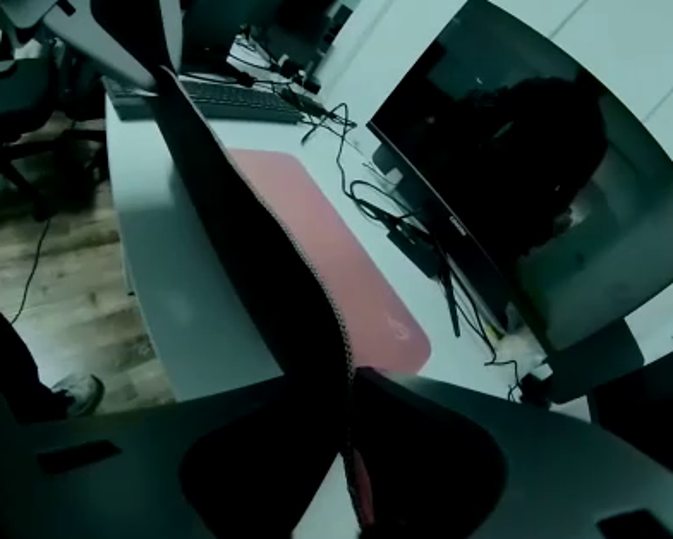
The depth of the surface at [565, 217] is 32 cm.
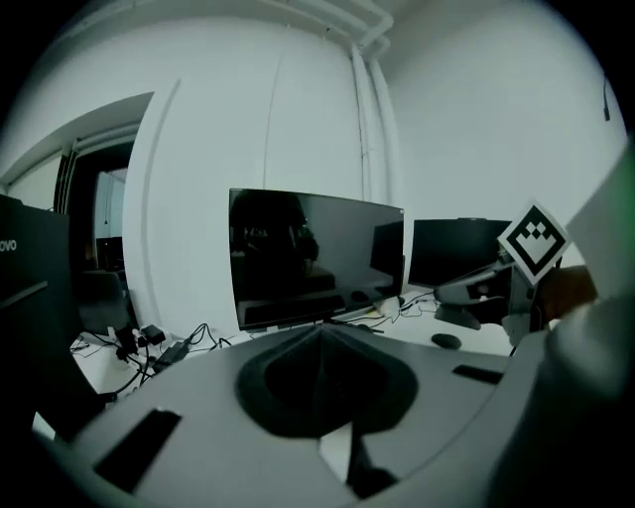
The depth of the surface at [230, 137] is 46 cm.
